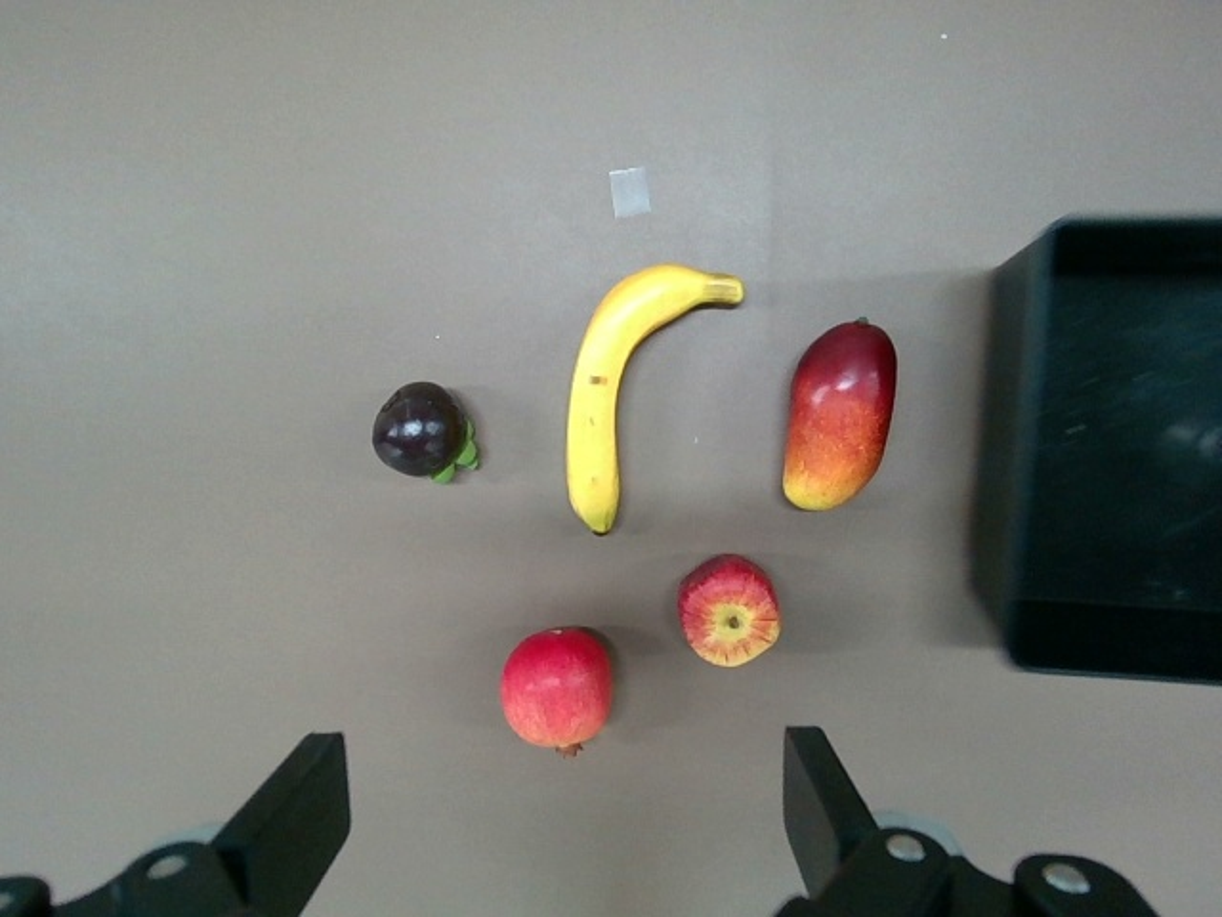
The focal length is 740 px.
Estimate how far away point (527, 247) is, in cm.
49.6
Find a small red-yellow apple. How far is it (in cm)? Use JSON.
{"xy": [730, 610], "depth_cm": 46.5}
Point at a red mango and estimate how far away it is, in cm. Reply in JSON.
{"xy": [841, 415], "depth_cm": 44.0}
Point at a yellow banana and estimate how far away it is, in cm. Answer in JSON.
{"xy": [596, 392], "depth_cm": 46.9}
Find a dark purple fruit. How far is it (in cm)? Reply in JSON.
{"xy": [421, 430], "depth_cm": 46.7}
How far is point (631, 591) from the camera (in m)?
0.528
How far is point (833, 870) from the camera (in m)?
0.115
